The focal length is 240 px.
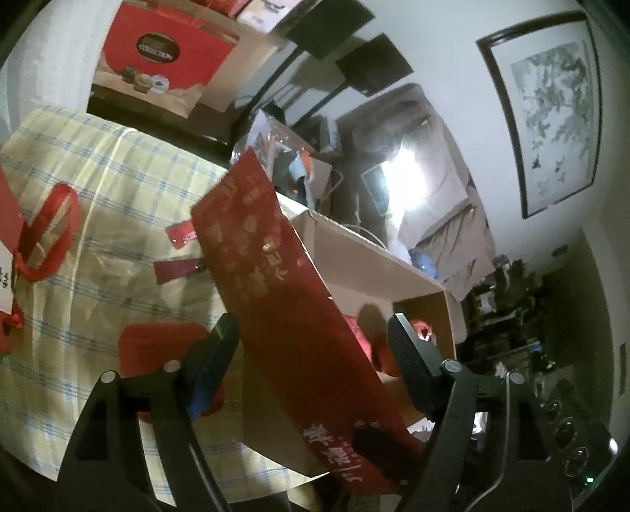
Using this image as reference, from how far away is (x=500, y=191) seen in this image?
1263 mm

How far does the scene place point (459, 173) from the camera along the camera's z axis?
979 millimetres

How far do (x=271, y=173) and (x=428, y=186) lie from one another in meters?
0.681

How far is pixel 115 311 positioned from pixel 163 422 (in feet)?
0.584

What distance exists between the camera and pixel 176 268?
216mm

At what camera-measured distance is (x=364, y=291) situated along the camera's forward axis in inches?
16.01

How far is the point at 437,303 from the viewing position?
0.436 m

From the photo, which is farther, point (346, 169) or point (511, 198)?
point (511, 198)

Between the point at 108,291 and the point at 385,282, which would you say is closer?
the point at 108,291

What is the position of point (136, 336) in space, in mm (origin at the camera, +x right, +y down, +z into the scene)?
(-120, 56, 128)

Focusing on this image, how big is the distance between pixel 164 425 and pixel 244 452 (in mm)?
221

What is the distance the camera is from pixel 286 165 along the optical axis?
64.4cm

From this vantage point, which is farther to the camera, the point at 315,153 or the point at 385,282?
the point at 315,153

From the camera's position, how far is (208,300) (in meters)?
0.234

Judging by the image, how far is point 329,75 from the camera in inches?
29.86

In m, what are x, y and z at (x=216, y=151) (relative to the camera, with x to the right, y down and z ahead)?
(-0.247, -0.269, 0.553)

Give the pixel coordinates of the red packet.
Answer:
(276, 284)

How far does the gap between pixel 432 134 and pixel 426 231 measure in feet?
1.897
